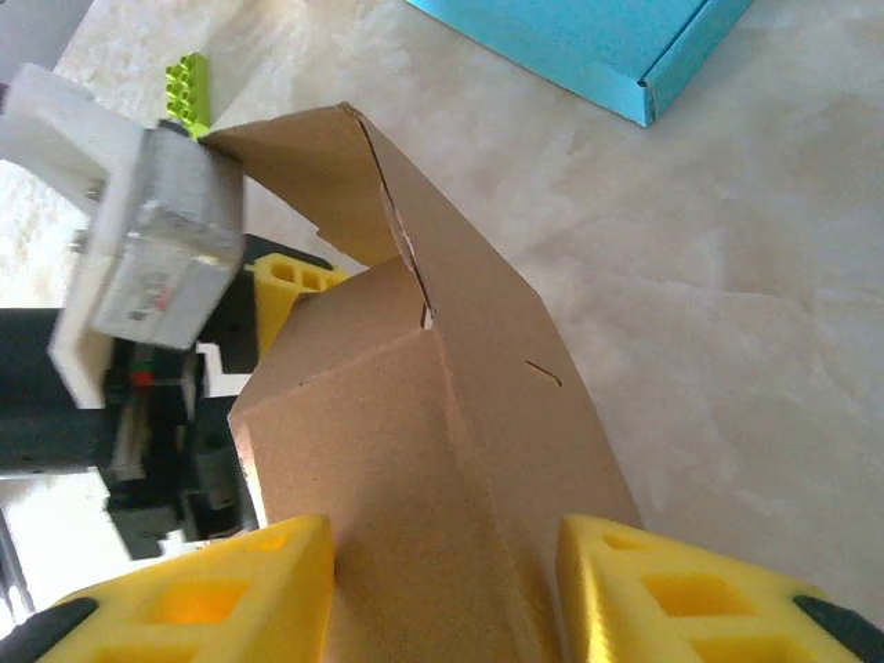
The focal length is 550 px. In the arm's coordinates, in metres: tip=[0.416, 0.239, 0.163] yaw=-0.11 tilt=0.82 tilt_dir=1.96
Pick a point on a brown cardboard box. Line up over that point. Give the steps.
Brown cardboard box: at (416, 408)
Going straight down, the gripper lands at: (445, 542)
Error right in the picture ≈ -0.004 m
Error up in the picture ≈ 0.023 m
Picture right, in the arm's axes = (cos(yaw), sin(yaw)) = (cos(-0.11), sin(-0.11)) = (0.994, -0.110)
Picture up, in the arm's axes = (-sin(yaw), cos(yaw)) = (0.110, 0.994)
Move = error right × picture right + error up × picture up = -0.004 × (0.994, -0.110) + 0.023 × (0.110, 0.994) = (-0.001, 0.023) m
New position = tip + move = (0.416, 0.239) + (-0.001, 0.023) = (0.415, 0.262) m
Length of the move = √((-0.001)² + 0.023²) = 0.023 m
Lined up to begin with (within 0.02 m)? 0.023 ≥ 0.02, so no
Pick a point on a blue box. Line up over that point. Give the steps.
Blue box: at (627, 54)
Going straight down, the gripper lands at: (445, 542)
Error right in the picture ≈ 0.028 m
Error up in the picture ≈ 0.178 m
Picture right, in the arm's axes = (cos(yaw), sin(yaw)) = (cos(-0.11), sin(-0.11)) = (0.994, -0.110)
Picture up, in the arm's axes = (-sin(yaw), cos(yaw)) = (0.110, 0.994)
Move = error right × picture right + error up × picture up = 0.028 × (0.994, -0.110) + 0.178 × (0.110, 0.994) = (0.047, 0.174) m
New position = tip + move = (0.416, 0.239) + (0.047, 0.174) = (0.463, 0.413) m
Length of the move = √(0.047² + 0.174²) = 0.180 m
Lined up to begin with (within 0.02 m)? 0.180 ≥ 0.02, so no
